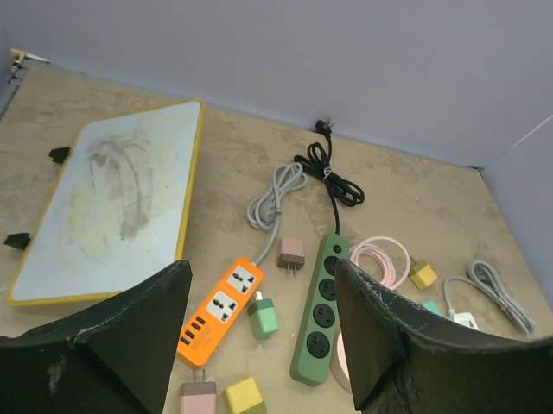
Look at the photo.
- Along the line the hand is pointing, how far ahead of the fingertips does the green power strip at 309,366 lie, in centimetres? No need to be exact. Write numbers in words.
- seven centimetres
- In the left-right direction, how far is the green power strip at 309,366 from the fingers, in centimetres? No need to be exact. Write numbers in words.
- right: five centimetres
